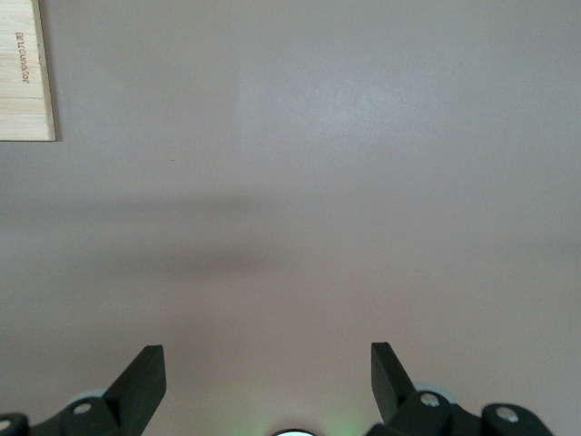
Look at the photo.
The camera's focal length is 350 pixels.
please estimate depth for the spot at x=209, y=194 Roughly 58.7 centimeters from the viewpoint.
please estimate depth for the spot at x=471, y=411 Roughly 68.0 centimeters from the viewpoint.
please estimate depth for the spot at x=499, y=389 Roughly 67.1 centimeters from the viewpoint.
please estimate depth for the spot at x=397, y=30 Roughly 53.8 centimeters from the viewpoint.
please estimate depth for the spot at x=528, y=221 Roughly 60.3 centimeters from the viewpoint.
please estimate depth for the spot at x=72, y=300 Roughly 62.2 centimeters from the viewpoint.
